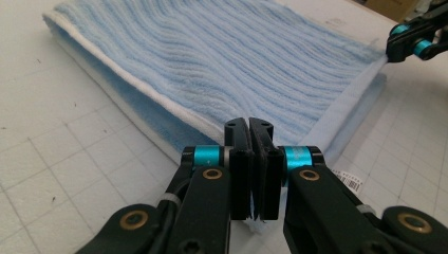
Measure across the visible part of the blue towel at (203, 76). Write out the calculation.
Physical size: about 25.3 cm
Endpoints: (103, 76), (374, 76)
Size in pixels = 374 - 103 = 271 px
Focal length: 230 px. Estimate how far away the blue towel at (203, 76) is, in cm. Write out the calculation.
Distance from the camera = focal length * physical size / size in pixels = 230 * 25.3 / 271 = 21.5 cm
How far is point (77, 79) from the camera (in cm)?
17.2
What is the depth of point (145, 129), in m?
0.155
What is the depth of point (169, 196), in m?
0.066
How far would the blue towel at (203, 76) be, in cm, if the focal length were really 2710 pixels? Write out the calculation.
Distance from the camera = focal length * physical size / size in pixels = 2710 * 25.3 / 271 = 253.0 cm
